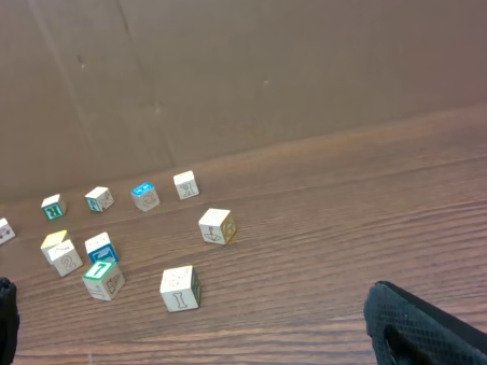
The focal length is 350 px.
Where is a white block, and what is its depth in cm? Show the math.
Location: (179, 288)
Edges: (176, 269), (184, 309)
Size in the image = sqrt((184 - 176)**2 + (309 - 269)**2) = 41 px
Actual size ~ 3.8 cm
Distance = focal length * actual size / size in the image = 350 * 3.8 / 41 = 32.4 cm
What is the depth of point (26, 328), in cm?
38.0
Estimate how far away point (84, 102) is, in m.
0.634
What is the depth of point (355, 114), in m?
0.586
